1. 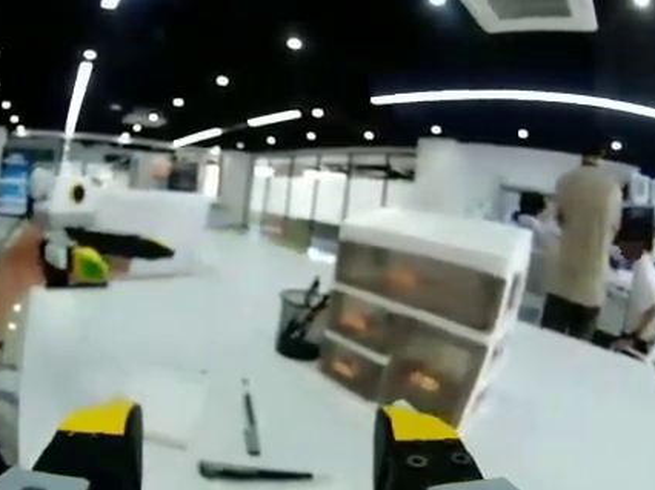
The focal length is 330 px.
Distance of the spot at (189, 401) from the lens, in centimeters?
About 31 cm from the camera.
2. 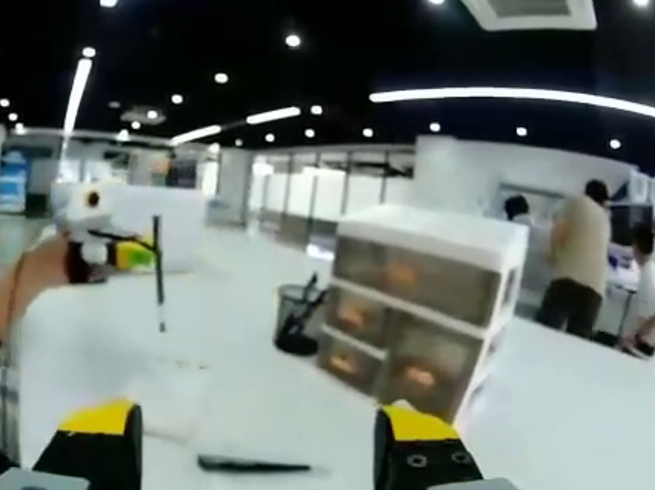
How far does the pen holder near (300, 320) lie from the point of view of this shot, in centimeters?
The depth is 49 cm.
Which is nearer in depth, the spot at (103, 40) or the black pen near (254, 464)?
I'd say the black pen near (254, 464).
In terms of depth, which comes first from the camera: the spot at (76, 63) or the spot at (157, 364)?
The spot at (157, 364), it seems.
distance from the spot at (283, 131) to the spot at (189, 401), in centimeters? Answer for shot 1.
That's roughly 500 cm.
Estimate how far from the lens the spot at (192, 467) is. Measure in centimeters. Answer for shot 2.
The spot at (192, 467) sits about 22 cm away.
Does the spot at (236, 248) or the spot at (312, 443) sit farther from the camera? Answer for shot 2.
The spot at (236, 248) sits farther back.
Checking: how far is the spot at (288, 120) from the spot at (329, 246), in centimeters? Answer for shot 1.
I get 209 cm.
